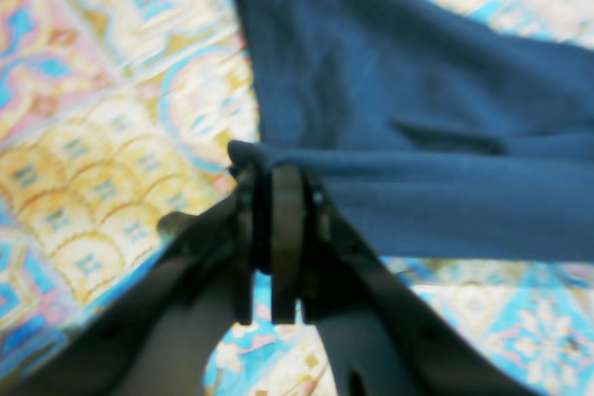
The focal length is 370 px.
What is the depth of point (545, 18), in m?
0.357
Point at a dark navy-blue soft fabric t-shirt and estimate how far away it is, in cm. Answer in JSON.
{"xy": [497, 146], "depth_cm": 27.0}
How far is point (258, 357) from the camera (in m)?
0.203
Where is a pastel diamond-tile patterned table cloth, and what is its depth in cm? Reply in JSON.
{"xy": [46, 103], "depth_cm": 20.1}
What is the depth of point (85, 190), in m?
0.197
